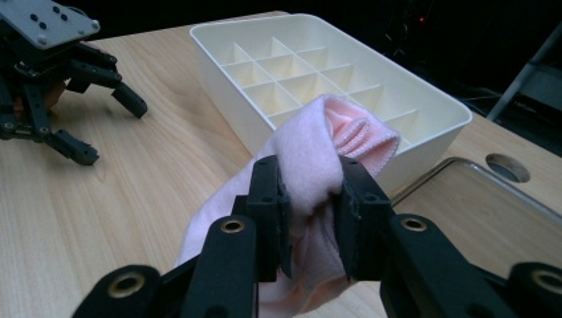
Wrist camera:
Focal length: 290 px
(1) the white divided box at x=396, y=100 vs the spot at pixel x=98, y=199, which is further away
Solution: the white divided box at x=396, y=100
(2) the spot at pixel x=359, y=212 vs the spot at pixel x=550, y=123, which is further away
Solution: the spot at pixel x=550, y=123
(3) the spot at pixel x=526, y=81 vs the pink cloth at x=317, y=164, which is further away
Solution: the spot at pixel x=526, y=81
(4) What's the camera's distance to the spot at pixel x=408, y=200?
Solution: 29.2 centimetres
